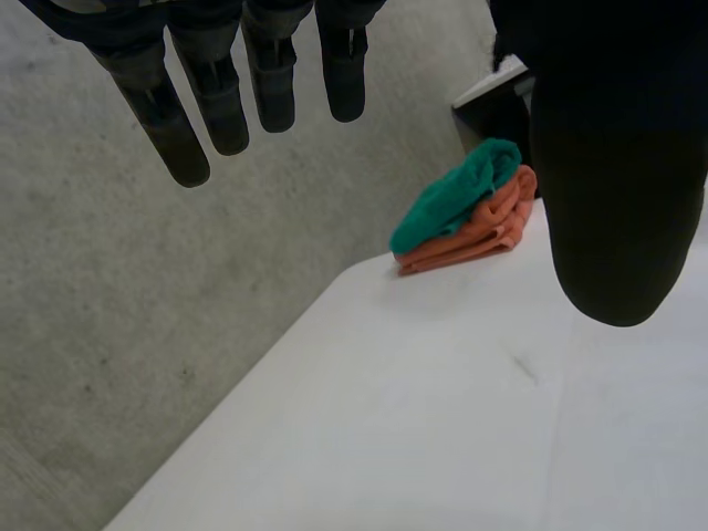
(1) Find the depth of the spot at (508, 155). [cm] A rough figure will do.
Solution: 64 centimeters.
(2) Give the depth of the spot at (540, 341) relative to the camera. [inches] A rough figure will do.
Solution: 16 inches.
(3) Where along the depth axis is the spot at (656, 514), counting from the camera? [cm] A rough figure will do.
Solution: 23 centimeters.
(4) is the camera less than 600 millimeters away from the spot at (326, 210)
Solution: No.
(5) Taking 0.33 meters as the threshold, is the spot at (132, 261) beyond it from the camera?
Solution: Yes.
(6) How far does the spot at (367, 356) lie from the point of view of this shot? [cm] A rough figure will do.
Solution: 56 centimeters.
